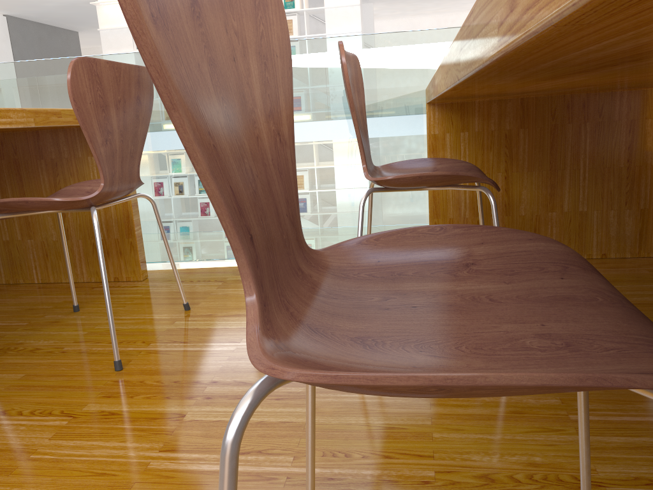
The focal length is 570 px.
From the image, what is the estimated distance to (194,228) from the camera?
2.12 metres

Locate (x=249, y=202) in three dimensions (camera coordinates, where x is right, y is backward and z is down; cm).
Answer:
(-6, -41, -3)

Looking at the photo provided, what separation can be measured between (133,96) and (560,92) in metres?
1.13

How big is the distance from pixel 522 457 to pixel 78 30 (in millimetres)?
11159

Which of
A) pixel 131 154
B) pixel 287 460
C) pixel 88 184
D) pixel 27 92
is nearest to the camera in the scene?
pixel 287 460

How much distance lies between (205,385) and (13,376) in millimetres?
478

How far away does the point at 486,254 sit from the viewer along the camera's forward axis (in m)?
0.60

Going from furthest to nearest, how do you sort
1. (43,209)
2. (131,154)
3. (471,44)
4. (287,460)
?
(131,154) → (43,209) → (287,460) → (471,44)

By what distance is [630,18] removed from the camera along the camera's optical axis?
183 mm

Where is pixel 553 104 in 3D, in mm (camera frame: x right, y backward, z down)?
(743, -1849, -460)

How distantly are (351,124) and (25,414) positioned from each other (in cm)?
135

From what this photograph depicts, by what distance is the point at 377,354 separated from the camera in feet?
1.29

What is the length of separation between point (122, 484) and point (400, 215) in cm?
140

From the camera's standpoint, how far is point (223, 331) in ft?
4.90

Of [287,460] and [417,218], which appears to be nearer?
[287,460]

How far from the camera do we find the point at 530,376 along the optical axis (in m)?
0.28

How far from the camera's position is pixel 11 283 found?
6.97ft

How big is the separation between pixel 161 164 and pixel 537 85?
1.56 m

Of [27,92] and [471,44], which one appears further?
[27,92]

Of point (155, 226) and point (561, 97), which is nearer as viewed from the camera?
point (561, 97)

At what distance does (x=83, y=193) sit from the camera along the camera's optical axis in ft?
5.10

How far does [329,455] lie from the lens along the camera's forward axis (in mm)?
916

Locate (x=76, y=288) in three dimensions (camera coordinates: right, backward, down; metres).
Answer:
(-0.89, -2.01, 0.15)
